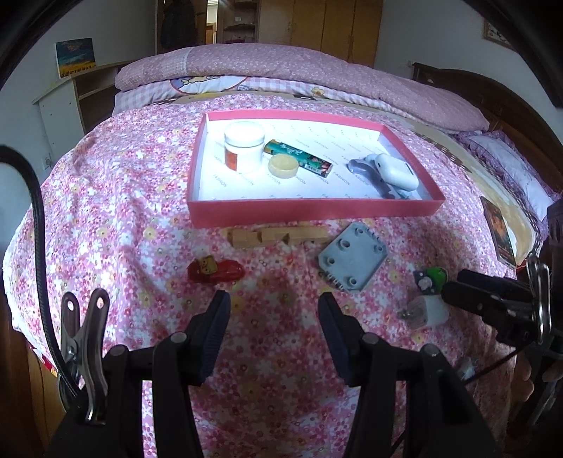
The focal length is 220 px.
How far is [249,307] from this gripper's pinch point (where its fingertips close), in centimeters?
2.3

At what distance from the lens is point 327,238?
0.17 meters

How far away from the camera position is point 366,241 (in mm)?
180

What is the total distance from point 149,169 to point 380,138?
344 millimetres

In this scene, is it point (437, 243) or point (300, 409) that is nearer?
point (300, 409)

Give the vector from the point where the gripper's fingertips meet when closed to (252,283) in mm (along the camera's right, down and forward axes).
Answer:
(-15, -4, 24)

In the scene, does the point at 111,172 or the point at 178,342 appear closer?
the point at 178,342

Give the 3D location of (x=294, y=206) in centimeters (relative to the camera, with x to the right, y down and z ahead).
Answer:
(1.7, -2.7, 16.9)

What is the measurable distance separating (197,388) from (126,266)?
95 millimetres

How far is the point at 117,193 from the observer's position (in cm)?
16.7

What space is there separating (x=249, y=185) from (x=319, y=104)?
0.45m

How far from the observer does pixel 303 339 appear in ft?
0.44

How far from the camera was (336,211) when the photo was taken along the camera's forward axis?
18.3 cm

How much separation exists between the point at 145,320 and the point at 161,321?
0.040 feet

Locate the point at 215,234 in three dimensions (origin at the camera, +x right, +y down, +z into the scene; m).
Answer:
(-0.047, -0.006, 0.174)

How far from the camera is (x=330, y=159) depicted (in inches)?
9.76

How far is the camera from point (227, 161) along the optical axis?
21.0 centimetres

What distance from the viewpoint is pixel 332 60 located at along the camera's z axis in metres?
0.61

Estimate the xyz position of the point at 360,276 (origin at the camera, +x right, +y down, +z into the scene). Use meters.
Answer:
(0.071, 0.028, 0.161)

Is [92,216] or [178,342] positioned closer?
[178,342]

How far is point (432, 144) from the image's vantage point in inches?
20.02

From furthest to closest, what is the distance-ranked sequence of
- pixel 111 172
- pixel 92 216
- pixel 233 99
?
pixel 233 99
pixel 111 172
pixel 92 216

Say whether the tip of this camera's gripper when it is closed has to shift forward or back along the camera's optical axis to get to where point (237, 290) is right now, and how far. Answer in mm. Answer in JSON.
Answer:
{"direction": "forward", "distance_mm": 20}

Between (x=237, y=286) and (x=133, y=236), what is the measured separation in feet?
0.30

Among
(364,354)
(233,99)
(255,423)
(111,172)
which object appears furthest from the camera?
(233,99)

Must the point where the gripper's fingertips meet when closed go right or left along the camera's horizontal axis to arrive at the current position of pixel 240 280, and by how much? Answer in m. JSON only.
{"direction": "left", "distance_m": 0.023}

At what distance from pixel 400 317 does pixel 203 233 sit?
179mm
